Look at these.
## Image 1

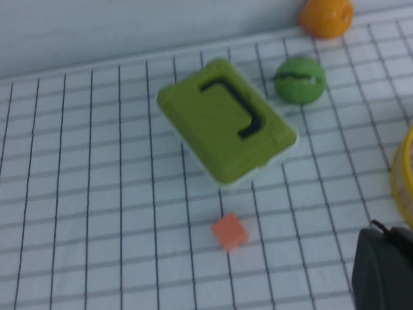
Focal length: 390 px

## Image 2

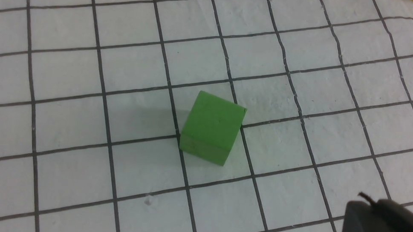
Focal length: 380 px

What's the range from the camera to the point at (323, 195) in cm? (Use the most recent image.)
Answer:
27.7cm
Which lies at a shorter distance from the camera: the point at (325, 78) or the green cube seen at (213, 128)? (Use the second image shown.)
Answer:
the green cube seen at (213, 128)
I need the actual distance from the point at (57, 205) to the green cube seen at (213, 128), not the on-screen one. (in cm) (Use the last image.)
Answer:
11.4cm
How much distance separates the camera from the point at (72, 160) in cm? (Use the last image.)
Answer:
26.8cm
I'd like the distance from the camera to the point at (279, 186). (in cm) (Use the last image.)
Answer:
27.6cm
